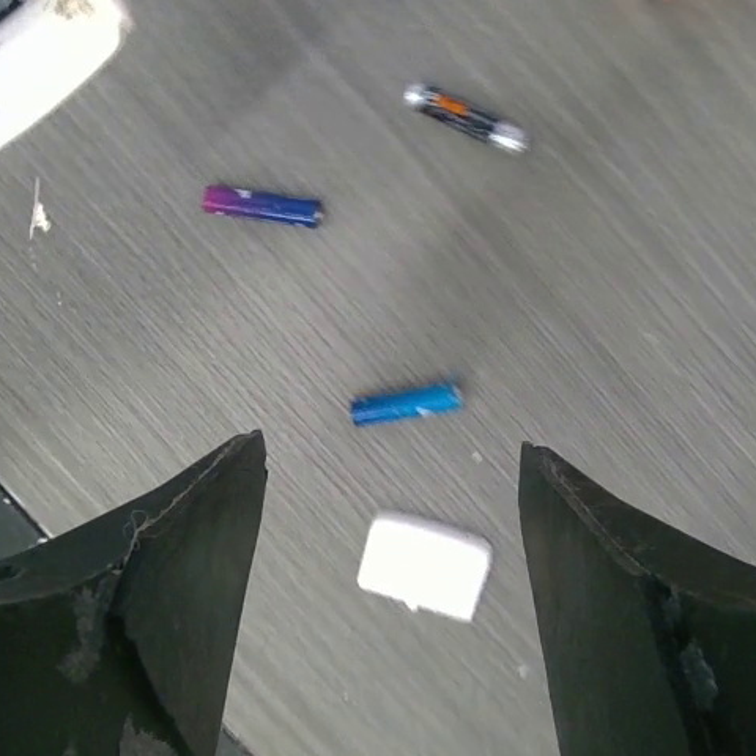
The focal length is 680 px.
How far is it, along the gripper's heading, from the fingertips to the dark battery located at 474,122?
5.2 in.
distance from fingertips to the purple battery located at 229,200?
5.6 in.
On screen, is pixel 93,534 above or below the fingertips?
Below.
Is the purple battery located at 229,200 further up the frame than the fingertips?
Yes.
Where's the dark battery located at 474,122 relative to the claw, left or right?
Right.
